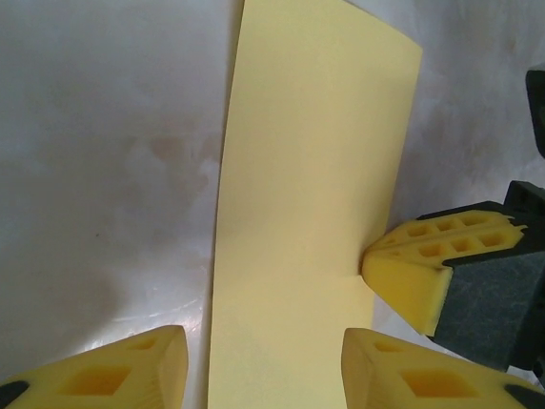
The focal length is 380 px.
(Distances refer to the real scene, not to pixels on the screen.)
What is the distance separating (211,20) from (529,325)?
162 millimetres

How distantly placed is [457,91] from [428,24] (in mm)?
50

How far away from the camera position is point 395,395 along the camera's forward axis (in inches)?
2.44

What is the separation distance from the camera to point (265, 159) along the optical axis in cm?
12.8

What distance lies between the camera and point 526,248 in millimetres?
140

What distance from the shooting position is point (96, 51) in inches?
3.48

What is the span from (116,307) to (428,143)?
0.572 ft

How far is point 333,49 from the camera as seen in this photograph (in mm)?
143

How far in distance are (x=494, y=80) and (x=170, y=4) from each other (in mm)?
236

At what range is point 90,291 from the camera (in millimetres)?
95

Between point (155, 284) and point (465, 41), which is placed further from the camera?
point (465, 41)

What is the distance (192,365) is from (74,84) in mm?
90

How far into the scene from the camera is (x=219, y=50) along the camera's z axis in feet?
0.363

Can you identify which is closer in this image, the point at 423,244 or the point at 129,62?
the point at 129,62

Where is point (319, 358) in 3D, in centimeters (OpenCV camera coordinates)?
(2.1, 6.9, 16.6)

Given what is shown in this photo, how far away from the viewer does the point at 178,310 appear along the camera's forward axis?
0.114 metres

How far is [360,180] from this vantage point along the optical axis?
6.52 inches

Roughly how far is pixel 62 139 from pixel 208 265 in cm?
5.6

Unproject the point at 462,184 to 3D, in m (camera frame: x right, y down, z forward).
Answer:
(0.121, -0.013, 0.242)

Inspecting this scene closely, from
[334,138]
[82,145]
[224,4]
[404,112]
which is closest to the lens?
[82,145]

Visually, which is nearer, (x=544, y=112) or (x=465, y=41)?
(x=544, y=112)

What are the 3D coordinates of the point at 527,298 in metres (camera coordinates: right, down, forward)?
(0.096, 0.036, 0.142)

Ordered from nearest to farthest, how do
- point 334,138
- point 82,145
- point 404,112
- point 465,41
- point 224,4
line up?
1. point 82,145
2. point 224,4
3. point 334,138
4. point 404,112
5. point 465,41
